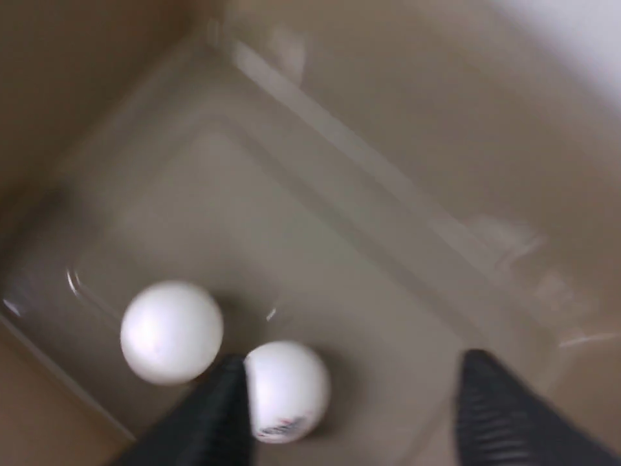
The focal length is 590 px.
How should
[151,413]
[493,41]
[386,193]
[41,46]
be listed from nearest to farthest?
[493,41] → [41,46] → [151,413] → [386,193]

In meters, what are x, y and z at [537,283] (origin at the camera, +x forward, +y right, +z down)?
(0.254, 0.099, 0.022)

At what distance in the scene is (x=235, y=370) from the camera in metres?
0.105

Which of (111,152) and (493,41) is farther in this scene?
(111,152)

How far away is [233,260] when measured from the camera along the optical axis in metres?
0.255

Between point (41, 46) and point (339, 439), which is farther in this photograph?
point (339, 439)

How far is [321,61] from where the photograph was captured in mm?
263

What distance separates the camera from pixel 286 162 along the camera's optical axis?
0.263 metres

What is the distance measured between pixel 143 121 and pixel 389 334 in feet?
0.467

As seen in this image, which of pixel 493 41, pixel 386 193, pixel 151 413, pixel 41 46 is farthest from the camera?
pixel 386 193

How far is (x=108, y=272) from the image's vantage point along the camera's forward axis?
0.252 m

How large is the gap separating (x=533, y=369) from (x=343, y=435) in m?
0.086

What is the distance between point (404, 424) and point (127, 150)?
16.8 cm

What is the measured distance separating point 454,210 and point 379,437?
0.338ft

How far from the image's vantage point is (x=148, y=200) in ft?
0.848

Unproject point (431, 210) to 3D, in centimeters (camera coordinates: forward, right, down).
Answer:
(25.8, 5.4, -1.0)

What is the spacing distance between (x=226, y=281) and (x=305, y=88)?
93mm

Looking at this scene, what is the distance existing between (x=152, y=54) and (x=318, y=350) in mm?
146

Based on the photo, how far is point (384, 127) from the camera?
0.264 metres

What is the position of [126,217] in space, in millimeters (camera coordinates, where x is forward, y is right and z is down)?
(257, -79, -6)

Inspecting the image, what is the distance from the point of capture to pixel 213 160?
0.262 m

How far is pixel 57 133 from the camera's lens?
244 mm

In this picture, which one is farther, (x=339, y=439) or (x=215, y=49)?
(x=215, y=49)
